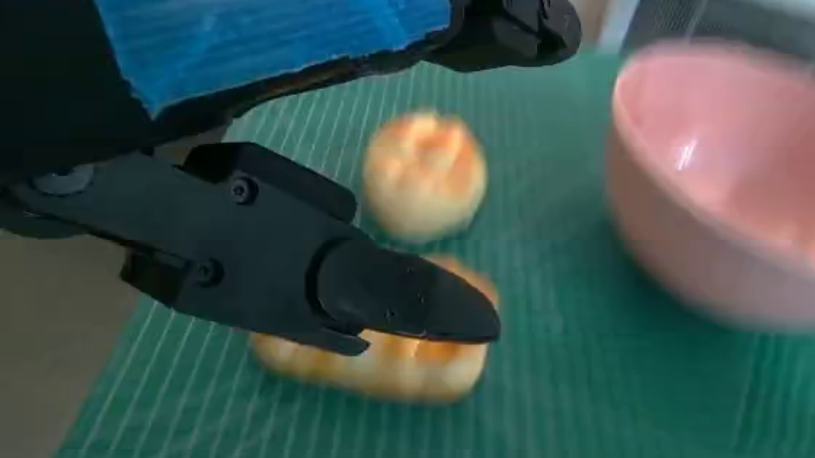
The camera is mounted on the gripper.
1. how wide the round bun is?
2.9 in.
2. Say the depth of the long grilled loaf.
9.5 in.
3. Work out how far the pink bowl is from the camera's viewpoint.
15.7 in.
4. Looking at this photo, what's the depth of the round bun?
12.3 in.
